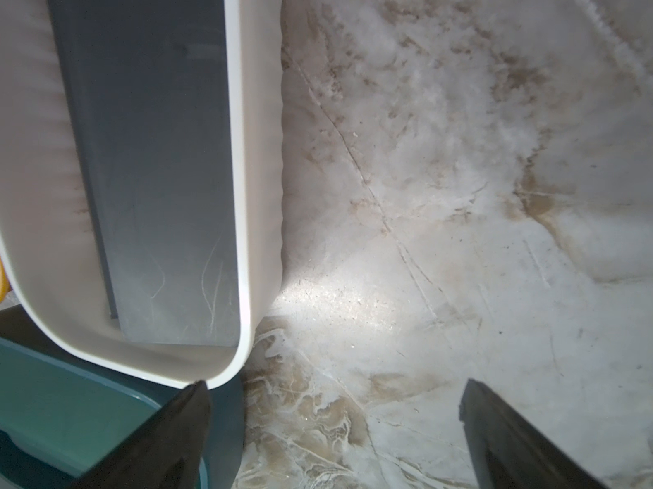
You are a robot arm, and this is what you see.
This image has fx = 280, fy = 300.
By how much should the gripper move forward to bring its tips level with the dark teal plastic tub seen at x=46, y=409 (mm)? Close to 65 mm.
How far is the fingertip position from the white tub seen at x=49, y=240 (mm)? Looks like 211 mm.
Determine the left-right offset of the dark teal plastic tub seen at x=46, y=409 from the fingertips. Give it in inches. My estimate is 8.4 in left.
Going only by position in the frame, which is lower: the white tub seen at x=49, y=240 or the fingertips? In the frame, the fingertips appear lower than the white tub seen at x=49, y=240.
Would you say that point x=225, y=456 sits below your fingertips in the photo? Yes.
